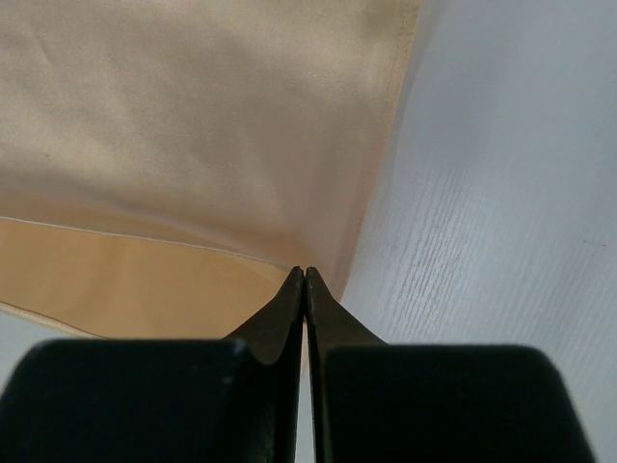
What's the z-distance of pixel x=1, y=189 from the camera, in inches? I'd say 8.4 inches.
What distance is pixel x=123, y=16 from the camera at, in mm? Estimated at 190 millimetres.
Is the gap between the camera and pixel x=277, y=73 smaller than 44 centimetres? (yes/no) Yes
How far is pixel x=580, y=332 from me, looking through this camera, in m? Roughly 0.195 metres.
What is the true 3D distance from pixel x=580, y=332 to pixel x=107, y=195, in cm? It's about 26.5 centimetres.
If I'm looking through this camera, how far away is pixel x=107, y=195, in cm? 20.8 centimetres.
